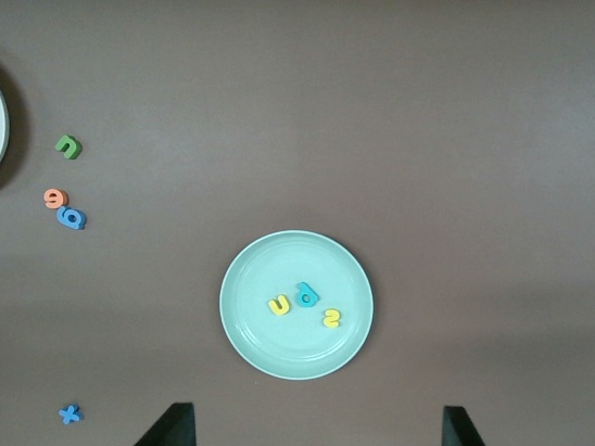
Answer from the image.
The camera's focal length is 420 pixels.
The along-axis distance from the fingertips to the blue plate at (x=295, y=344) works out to 39.9 centimeters.
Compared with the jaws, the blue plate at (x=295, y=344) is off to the left.
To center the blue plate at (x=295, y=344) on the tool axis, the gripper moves 5.9 centimeters left and 9.9 centimeters down.
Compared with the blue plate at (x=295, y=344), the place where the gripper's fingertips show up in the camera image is lower.
